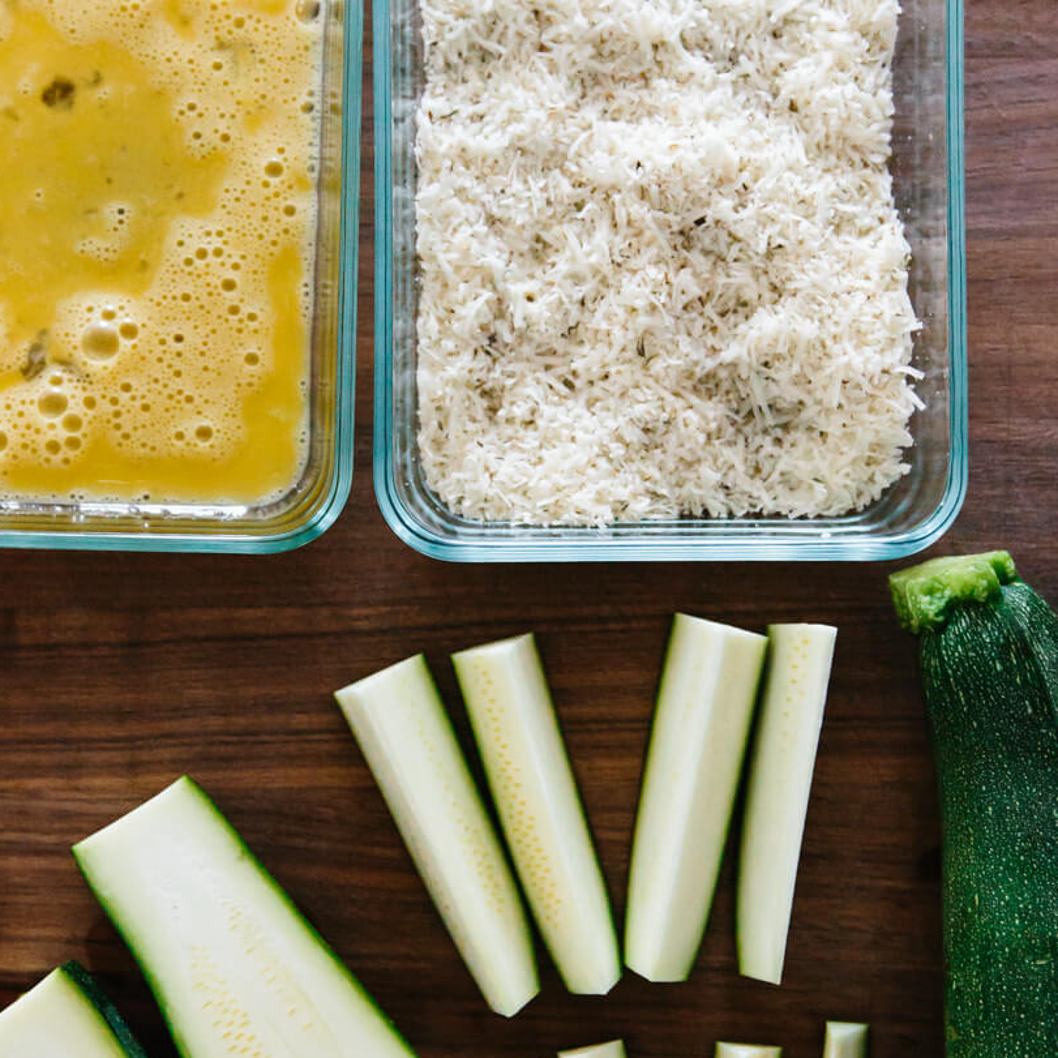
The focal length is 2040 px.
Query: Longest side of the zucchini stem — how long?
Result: I make the zucchini stem about 33 millimeters.
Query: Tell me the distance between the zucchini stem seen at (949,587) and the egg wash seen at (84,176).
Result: Somewhere around 252 millimeters.
